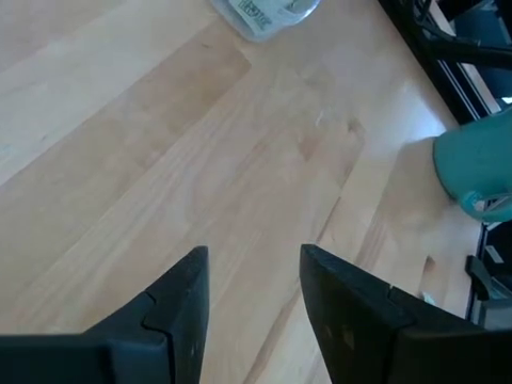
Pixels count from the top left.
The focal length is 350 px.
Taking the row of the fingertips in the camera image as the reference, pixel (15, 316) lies below it.
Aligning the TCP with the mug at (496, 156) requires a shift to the right.
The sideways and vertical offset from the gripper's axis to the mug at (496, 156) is 29.5 cm to the right and 3.3 cm down.
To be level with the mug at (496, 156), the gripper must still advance 27.5 cm.
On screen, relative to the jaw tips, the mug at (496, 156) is higher.
